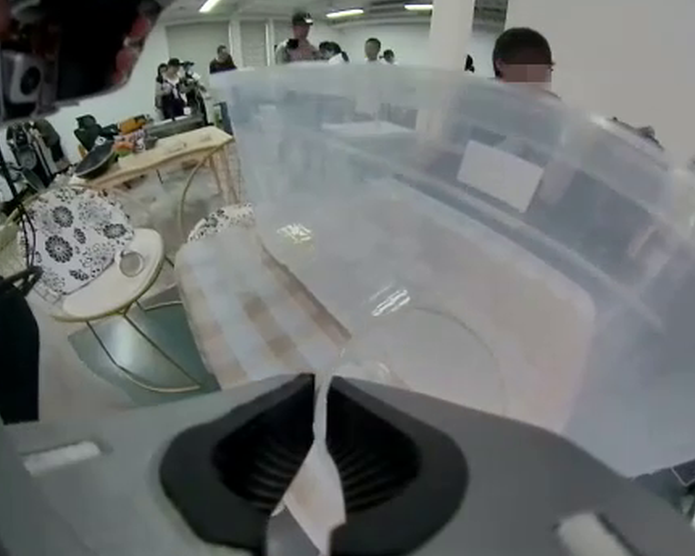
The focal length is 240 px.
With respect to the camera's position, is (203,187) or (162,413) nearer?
(162,413)

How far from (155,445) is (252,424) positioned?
0.091 ft

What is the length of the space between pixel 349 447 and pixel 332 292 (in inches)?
11.83

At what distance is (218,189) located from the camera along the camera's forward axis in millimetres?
2544

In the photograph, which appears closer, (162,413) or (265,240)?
(162,413)

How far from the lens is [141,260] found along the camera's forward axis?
1.972ft

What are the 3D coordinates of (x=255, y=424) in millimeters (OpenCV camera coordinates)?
(-27, 45, 66)

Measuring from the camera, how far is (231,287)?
14.32 inches

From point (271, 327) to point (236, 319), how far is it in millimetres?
55

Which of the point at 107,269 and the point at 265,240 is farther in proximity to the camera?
the point at 107,269

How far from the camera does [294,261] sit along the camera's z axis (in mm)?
417

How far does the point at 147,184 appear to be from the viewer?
251.5 cm

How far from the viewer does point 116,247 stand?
61.6 cm

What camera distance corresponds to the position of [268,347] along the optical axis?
30.6cm

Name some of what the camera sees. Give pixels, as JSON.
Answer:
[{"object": "bin", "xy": [573, 223]}]

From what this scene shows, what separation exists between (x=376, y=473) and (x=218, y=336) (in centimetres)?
29.9

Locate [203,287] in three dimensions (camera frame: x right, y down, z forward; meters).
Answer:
(-0.231, 0.019, 0.355)

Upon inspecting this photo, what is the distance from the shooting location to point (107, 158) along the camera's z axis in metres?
1.119
